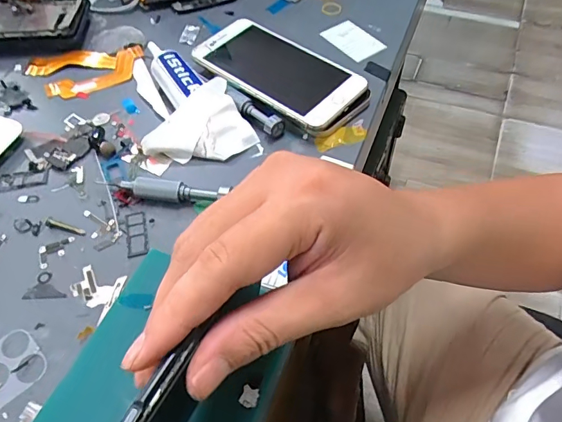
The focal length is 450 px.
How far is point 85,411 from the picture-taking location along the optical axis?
24.9 cm

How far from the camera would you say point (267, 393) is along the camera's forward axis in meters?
0.241

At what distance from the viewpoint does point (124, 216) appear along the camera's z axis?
0.331 m

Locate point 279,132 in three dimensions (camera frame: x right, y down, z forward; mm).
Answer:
(-1, -65, 371)

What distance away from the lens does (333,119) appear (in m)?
0.367

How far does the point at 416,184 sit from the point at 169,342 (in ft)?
3.981

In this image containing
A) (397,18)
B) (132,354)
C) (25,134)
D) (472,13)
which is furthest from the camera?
(472,13)

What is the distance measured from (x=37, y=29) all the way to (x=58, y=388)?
356 mm

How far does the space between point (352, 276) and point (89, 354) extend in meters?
0.175

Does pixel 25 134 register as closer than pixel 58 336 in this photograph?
No

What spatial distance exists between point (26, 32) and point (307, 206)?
15.98 inches

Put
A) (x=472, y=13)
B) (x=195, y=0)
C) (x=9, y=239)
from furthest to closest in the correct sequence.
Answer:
1. (x=472, y=13)
2. (x=195, y=0)
3. (x=9, y=239)

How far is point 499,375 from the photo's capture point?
0.464m

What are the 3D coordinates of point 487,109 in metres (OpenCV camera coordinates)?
(0.679, -0.336, 1.472)

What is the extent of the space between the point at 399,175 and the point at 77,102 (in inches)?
41.35

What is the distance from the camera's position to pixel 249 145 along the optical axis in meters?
0.368

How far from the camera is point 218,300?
0.172 meters

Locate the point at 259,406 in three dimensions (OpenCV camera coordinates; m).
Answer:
(-0.012, 0.104, 0.239)

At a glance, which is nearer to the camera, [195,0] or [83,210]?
[83,210]

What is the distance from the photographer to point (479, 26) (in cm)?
182.3

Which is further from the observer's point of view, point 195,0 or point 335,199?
point 195,0

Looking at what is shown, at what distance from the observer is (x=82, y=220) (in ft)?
1.076

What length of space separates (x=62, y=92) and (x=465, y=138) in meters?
1.271
